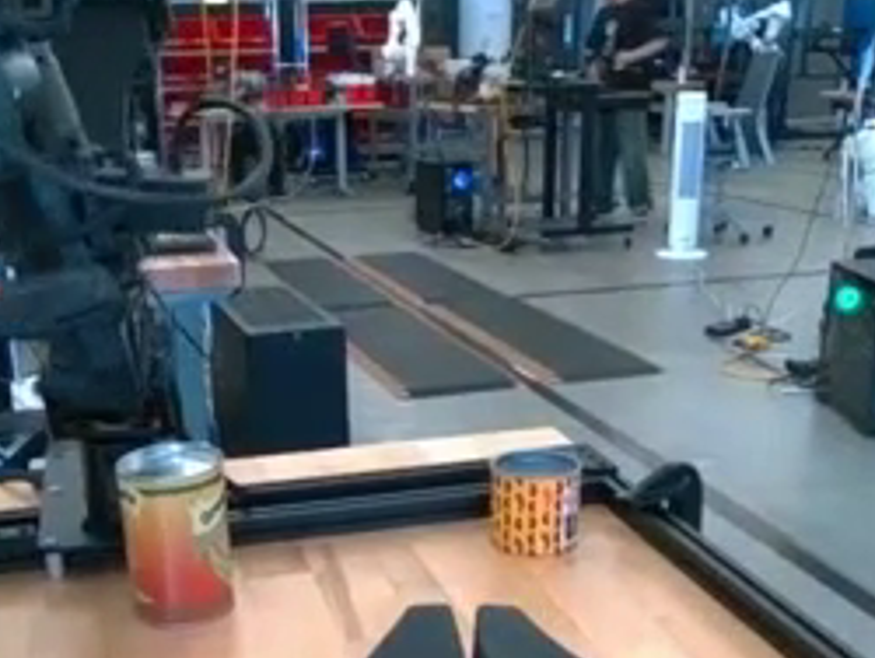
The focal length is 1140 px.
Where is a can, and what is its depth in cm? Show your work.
Location: (173, 495)
Edges: (165, 441), (187, 619)
Size in pixels = sqrt((187 - 165)**2 + (619 - 441)**2) = 179 px
Physical size ~ 11.4 cm
Distance = focal length * physical size / size in pixels = 1140 * 11.4 / 179 = 72.6 cm
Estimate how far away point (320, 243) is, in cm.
545.7
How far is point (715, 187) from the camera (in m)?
5.487
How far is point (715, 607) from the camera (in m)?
0.720
